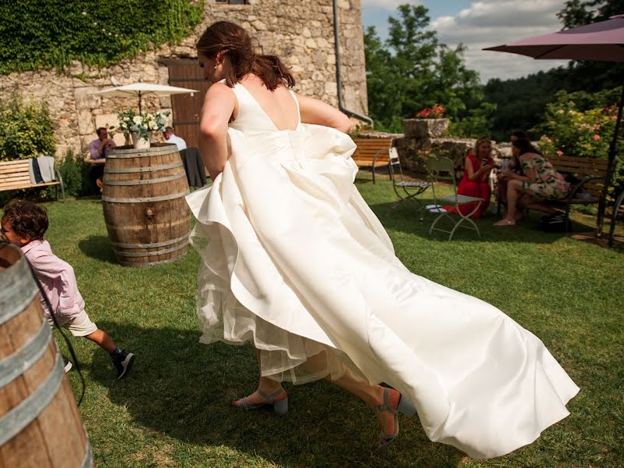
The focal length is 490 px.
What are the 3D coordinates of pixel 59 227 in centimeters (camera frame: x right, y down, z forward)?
(-383, -10, 754)

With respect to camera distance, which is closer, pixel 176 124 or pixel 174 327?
pixel 174 327

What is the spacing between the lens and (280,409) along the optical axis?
2.79 metres

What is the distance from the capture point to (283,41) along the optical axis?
1304cm

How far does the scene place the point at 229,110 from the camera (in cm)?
227

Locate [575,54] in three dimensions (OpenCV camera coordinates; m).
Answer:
(3.58, -2.43, 6.62)

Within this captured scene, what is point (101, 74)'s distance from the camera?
11.2m

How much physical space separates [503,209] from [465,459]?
231 inches

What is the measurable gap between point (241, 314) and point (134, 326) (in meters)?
1.99

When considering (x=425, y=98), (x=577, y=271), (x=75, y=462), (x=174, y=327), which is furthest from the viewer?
(x=425, y=98)

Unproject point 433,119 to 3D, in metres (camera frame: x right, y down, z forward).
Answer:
(2.79, -2.63, 11.31)

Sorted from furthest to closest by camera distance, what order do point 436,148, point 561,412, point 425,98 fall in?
point 425,98
point 436,148
point 561,412

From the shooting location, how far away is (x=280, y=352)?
7.42 feet

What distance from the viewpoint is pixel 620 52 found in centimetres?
642

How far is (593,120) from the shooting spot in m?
7.86

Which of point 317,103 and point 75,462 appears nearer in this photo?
point 75,462

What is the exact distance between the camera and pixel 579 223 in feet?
22.9

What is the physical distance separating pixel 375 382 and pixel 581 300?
294 cm

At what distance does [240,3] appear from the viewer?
40.9 ft

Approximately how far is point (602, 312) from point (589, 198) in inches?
115

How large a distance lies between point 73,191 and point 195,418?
922 cm

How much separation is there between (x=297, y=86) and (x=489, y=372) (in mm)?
12550
